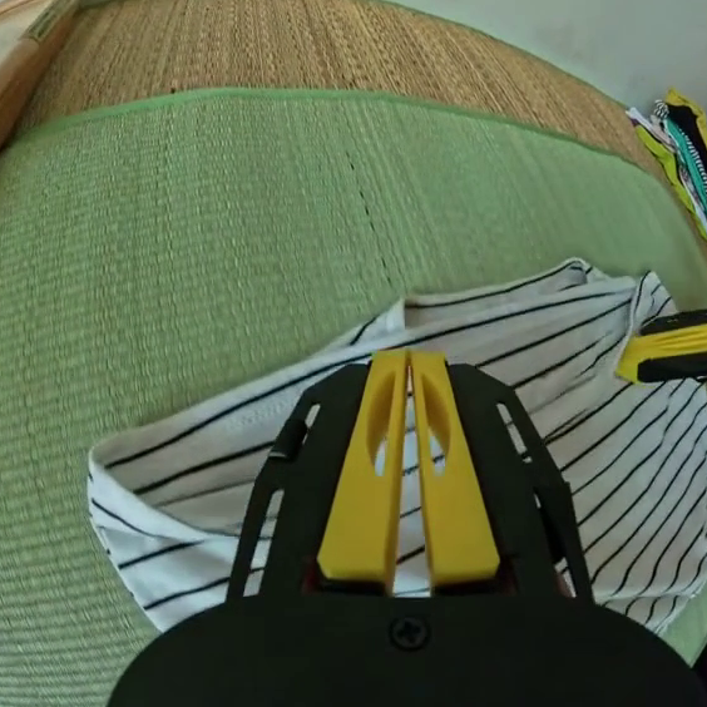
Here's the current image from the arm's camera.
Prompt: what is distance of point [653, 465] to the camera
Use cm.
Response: 26.9 centimetres, roughly.

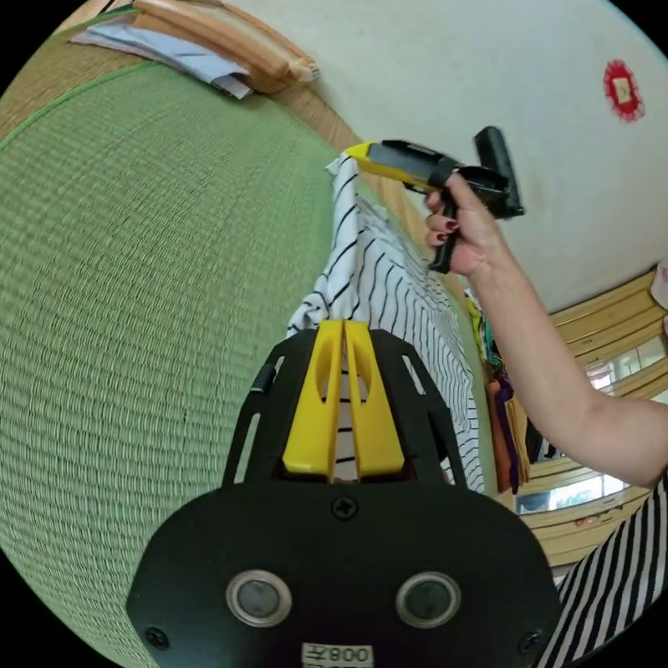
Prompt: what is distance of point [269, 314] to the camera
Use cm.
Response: 20.7 centimetres, roughly.

